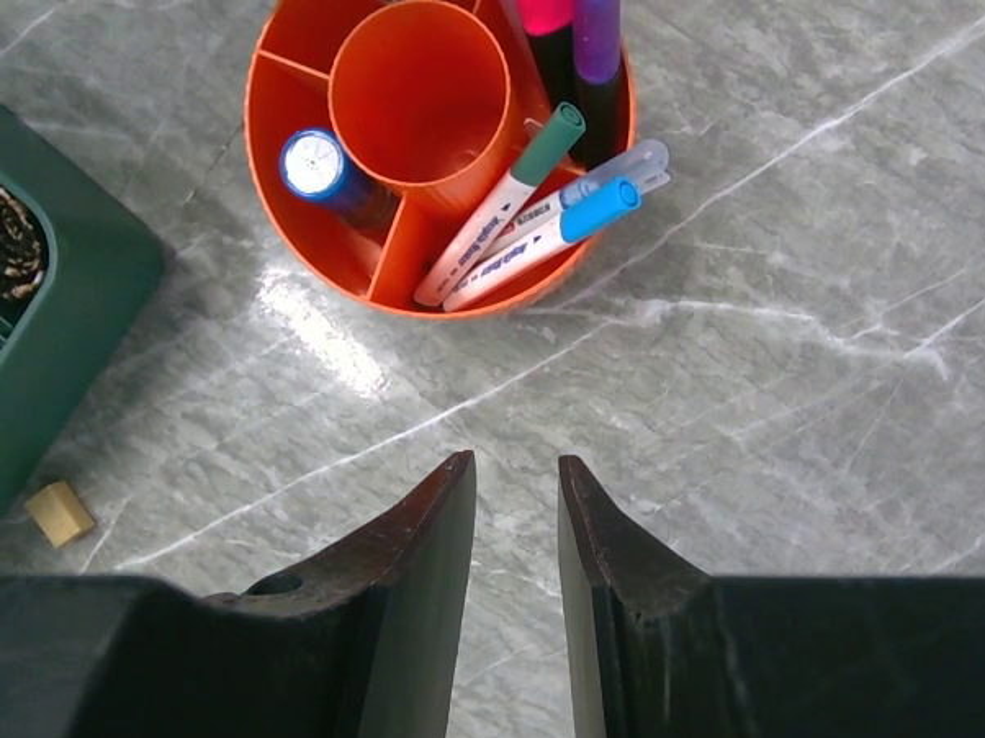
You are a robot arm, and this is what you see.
If the photo were rotated 180 degrees, which side would the beige block at (56, 508) end up on, right or left? -> right
Which side should I shove the beige block at (56, 508) from, left or right, so it slides out of the frame across the more distant side edge? -> left
